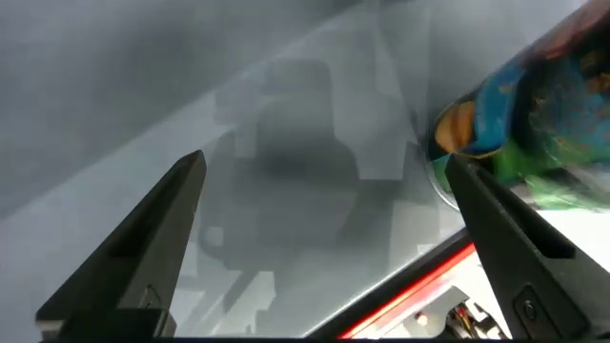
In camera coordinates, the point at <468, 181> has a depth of 10.7 cm.
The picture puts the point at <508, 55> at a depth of 17.9 cm.
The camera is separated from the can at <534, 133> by 10.3 cm.
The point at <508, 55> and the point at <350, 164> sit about 11.2 cm from each other.
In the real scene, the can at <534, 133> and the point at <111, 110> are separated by 21.2 cm, point to point.
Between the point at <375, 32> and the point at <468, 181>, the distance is 11.8 cm.
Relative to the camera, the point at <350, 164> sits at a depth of 17.4 cm.
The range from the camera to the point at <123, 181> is 18.0 cm.
